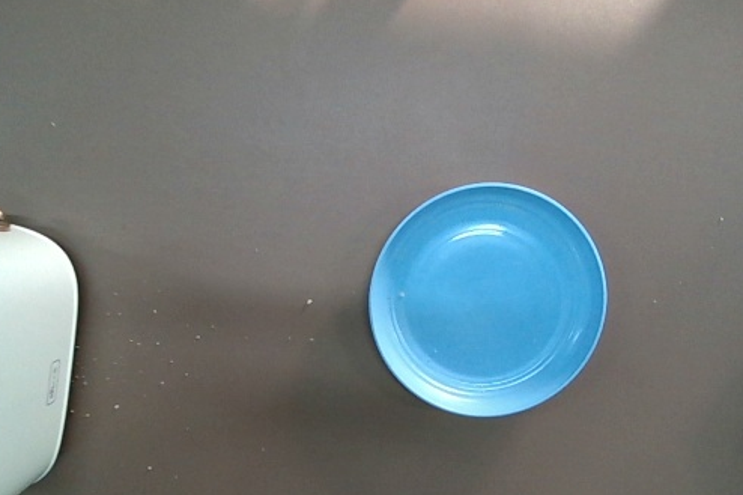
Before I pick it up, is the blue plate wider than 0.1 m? Yes.
